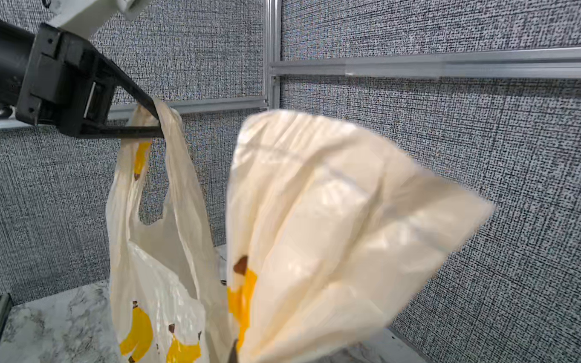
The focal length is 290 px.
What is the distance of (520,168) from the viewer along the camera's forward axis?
433mm

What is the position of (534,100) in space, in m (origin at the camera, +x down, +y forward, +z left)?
(-0.093, 0.414, -0.303)

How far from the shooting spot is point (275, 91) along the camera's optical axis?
0.858 m

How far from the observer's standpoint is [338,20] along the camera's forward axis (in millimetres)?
643

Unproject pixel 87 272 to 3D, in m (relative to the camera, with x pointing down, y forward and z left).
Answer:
(0.229, 0.688, 0.545)

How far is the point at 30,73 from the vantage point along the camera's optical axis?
0.169 metres

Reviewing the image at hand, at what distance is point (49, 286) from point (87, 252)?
0.388 feet

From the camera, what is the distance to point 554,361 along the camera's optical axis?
0.423 metres

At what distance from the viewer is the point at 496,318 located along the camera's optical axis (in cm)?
47.2

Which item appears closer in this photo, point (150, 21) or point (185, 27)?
point (150, 21)

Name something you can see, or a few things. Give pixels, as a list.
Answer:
- plastic bag [338, 232]

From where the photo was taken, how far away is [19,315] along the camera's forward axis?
1.781ft

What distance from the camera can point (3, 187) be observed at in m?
0.546

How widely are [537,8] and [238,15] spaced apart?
0.618 m

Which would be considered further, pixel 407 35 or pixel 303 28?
pixel 303 28

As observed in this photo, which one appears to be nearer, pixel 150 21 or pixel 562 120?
pixel 562 120

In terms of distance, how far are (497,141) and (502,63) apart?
0.325 ft

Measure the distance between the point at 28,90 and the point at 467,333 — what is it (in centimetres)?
64.0
